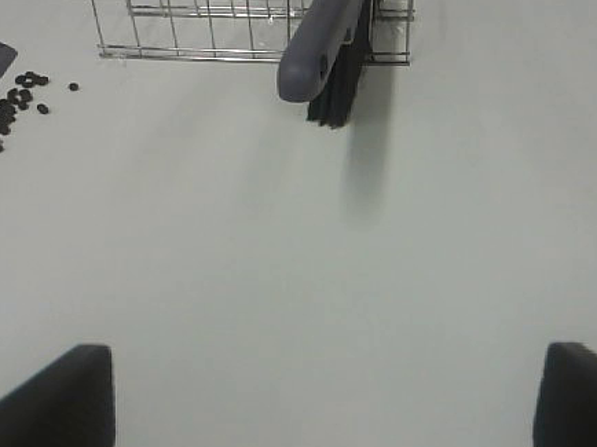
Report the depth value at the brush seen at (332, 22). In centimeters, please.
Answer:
45.0 centimeters.
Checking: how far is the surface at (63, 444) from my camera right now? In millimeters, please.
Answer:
100 millimeters.
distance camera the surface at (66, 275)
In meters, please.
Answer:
0.472 meters.
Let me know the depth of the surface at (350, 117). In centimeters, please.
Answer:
58.6 centimeters.
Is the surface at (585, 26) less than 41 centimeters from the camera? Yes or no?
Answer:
No.
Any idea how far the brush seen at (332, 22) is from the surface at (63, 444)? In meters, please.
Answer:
0.390 meters.
